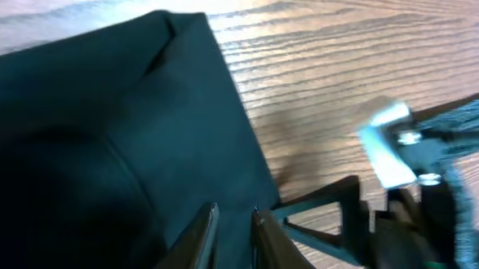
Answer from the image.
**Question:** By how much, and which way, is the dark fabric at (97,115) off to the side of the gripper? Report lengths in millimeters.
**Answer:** left by 85

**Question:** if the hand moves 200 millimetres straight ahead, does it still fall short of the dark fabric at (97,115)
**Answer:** No.

